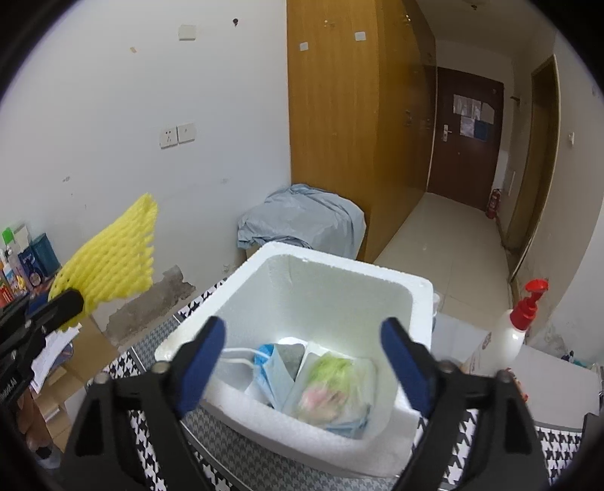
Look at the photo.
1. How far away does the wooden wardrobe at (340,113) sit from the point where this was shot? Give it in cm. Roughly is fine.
Approx. 108 centimeters
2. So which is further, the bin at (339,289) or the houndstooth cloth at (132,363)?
The houndstooth cloth
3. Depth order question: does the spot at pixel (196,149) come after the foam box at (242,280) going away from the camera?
Yep
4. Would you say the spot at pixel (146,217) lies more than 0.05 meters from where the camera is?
Yep
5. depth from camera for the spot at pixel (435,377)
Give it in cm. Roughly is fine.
Approx. 6 centimeters
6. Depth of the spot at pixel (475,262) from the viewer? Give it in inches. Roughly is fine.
Approx. 66 inches
